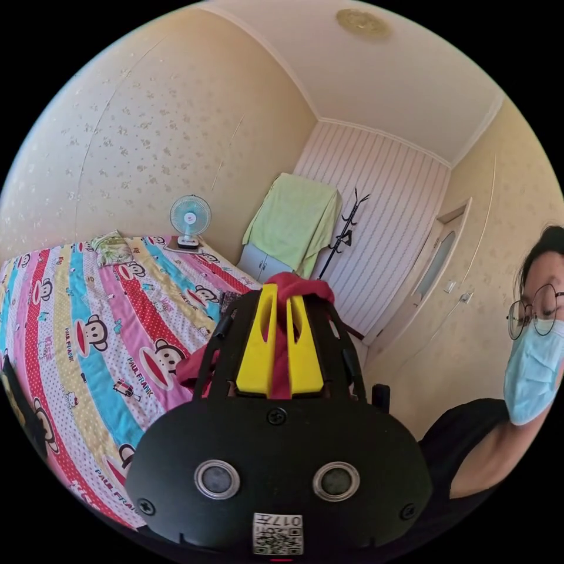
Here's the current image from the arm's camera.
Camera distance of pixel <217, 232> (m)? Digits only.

2.13

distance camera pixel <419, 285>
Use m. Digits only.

1.90

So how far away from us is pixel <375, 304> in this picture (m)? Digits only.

2.53

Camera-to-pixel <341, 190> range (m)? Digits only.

2.33

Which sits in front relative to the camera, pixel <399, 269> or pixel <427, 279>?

pixel <427, 279>

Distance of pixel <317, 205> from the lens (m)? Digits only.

2.15

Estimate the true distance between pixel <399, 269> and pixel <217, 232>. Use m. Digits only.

2.80

